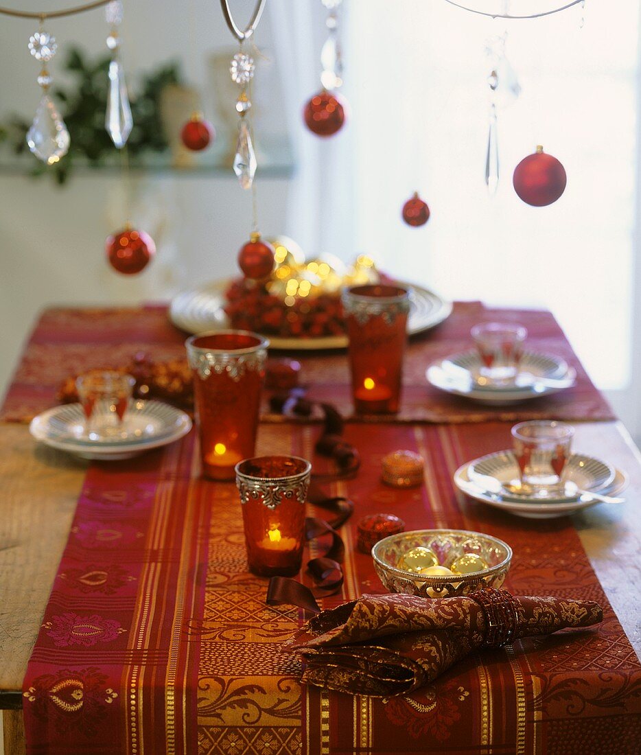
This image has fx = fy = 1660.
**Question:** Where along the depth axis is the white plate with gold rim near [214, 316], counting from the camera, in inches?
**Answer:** Depth: 84.7 in.

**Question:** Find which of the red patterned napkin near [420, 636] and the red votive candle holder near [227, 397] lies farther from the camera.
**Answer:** The farther one is the red votive candle holder.

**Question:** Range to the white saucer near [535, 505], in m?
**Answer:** It's about 1.539 m away.

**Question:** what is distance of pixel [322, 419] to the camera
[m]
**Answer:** 1.838 m from the camera.

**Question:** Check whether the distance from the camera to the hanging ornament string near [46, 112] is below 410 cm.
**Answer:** Yes

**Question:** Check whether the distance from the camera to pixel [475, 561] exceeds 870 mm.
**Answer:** Yes

